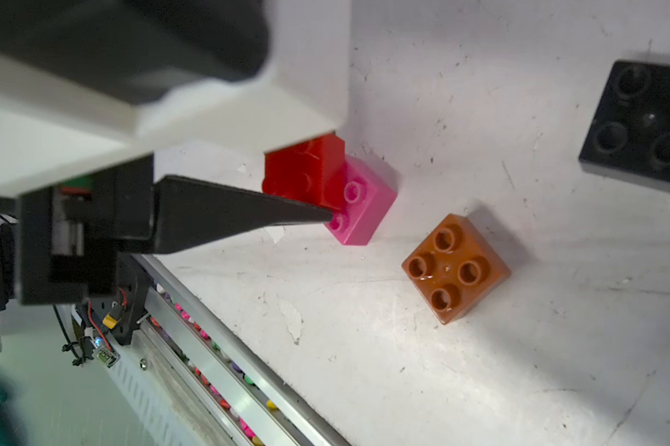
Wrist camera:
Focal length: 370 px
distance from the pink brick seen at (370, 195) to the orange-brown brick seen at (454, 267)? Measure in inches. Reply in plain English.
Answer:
Looks like 2.0 inches.
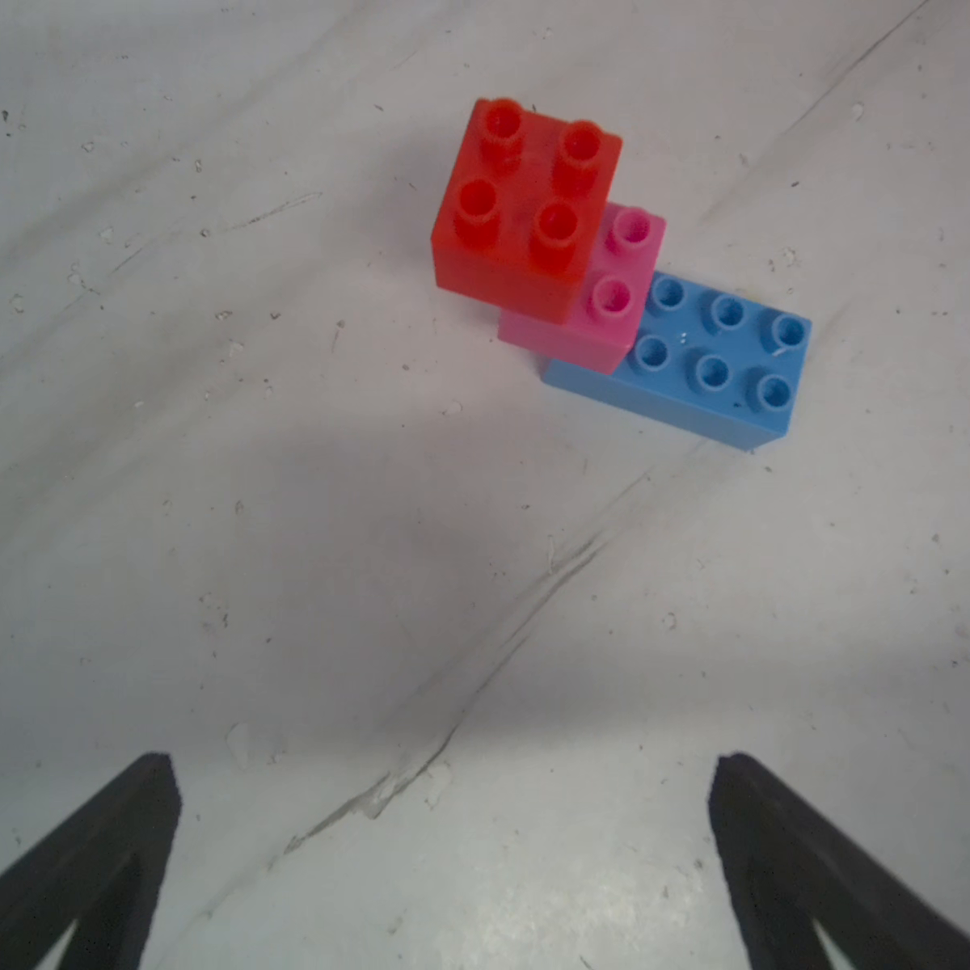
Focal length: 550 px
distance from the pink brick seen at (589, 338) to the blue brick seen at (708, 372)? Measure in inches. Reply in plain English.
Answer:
Looks like 1.6 inches.
